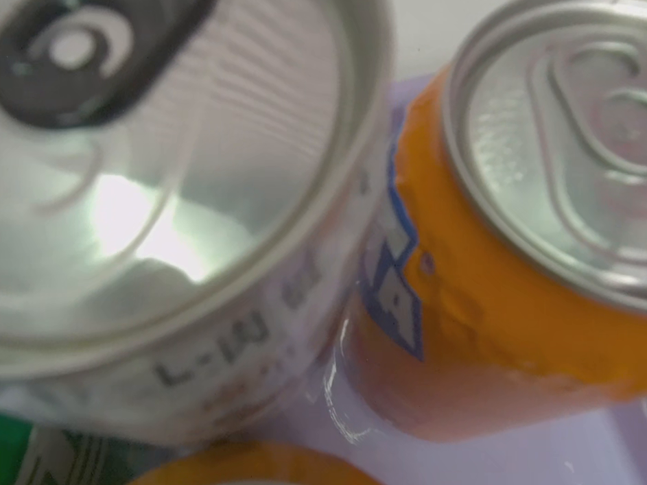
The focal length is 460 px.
**What's the distance to the spot at <545, 3> from the camera position?
A. 17.3 cm
B. 6.2 cm
C. 8.8 cm
D. 12.3 cm**
C

**What is the depth value of the spot at <598, 18>?
A. 4.2 cm
B. 8.8 cm**
B

**What's the range from the camera to the spot at <635, 182>?
A. 13.8 cm
B. 7.5 cm
C. 25.4 cm**
B

**Determine whether the spot at <527, 188> is positioned at a distance of less than 3.4 cm from the camera.
A. No
B. Yes**
A

**What's the depth to the spot at <486, 36>?
A. 8.5 cm
B. 14.2 cm**
A

